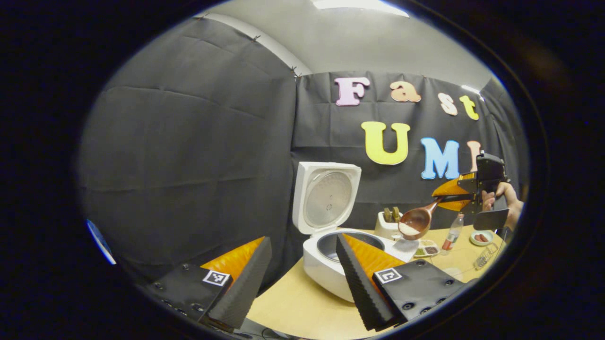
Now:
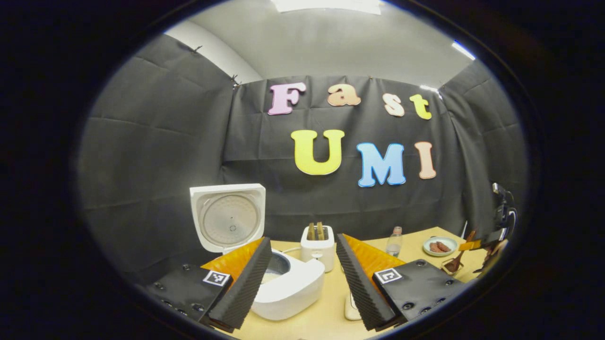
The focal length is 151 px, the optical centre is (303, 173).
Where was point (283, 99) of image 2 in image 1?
[350, 91]
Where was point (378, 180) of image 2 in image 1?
[438, 173]
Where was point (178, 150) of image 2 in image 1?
[251, 132]
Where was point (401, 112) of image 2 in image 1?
[454, 111]
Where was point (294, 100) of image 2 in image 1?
[360, 93]
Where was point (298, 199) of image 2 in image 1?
[367, 187]
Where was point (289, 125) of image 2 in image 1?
[357, 116]
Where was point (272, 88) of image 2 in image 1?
[336, 80]
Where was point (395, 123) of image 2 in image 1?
[451, 121]
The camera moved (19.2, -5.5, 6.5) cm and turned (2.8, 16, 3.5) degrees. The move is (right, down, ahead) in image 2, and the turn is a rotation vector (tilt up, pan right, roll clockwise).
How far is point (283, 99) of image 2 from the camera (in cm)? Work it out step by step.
In image 1: (350, 91)
Lens distortion: too large to triangulate
Estimated depth ≈ 105.7 cm
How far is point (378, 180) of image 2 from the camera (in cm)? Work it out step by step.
In image 1: (438, 173)
Lens distortion: too large to triangulate
Estimated depth ≈ 88.4 cm
